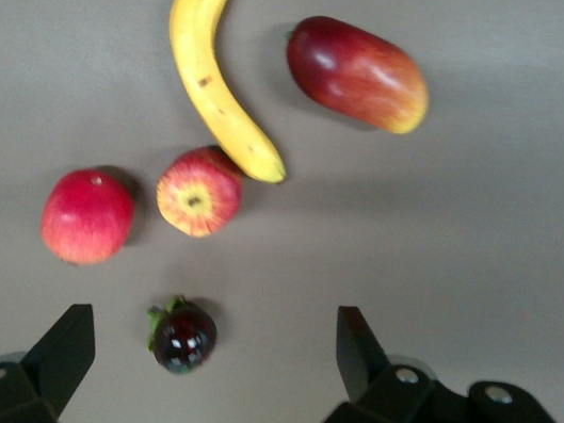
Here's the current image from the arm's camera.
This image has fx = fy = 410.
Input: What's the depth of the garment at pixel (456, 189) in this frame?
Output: Garment not found
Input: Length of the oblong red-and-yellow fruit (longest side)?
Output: 0.118 meters
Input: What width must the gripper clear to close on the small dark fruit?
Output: 0.061 meters
